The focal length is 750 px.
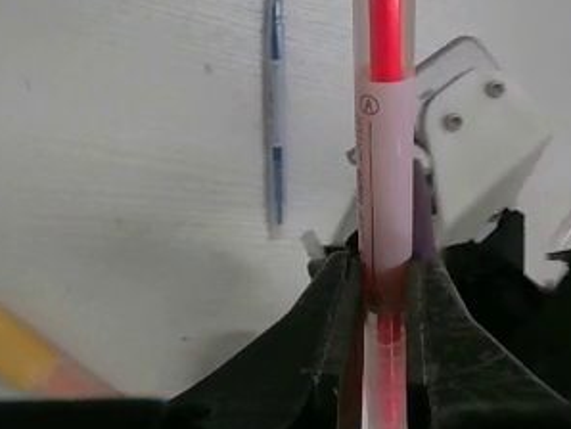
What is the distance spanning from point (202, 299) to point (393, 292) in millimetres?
305

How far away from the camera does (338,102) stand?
44.3cm

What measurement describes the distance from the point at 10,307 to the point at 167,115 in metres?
0.12

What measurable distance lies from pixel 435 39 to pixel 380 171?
1.174 ft

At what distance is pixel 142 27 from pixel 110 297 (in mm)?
142

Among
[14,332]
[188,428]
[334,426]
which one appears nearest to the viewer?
[188,428]

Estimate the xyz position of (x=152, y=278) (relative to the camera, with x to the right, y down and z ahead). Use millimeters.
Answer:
(-69, 34, 422)

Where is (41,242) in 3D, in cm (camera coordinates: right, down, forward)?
(-11.9, 1.3, 40.1)

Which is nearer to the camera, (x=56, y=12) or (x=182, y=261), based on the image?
(x=56, y=12)

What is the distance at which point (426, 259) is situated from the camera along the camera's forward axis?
13.5 cm

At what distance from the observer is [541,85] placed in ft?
1.60

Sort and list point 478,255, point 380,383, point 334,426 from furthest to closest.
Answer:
point 478,255, point 380,383, point 334,426

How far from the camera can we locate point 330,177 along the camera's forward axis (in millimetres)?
448

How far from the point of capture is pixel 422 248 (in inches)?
5.52

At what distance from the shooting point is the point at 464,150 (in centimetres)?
21.9

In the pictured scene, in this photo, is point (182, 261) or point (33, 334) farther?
point (182, 261)

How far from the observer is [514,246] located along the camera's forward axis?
0.898 ft

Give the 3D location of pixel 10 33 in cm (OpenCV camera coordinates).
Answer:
(-13.0, -8.8, 38.6)

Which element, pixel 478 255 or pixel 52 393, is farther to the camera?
pixel 52 393

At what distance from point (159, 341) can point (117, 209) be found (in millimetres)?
76

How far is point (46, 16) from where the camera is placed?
0.39 meters

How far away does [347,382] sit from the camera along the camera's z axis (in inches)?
3.58

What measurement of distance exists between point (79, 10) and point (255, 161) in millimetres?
118
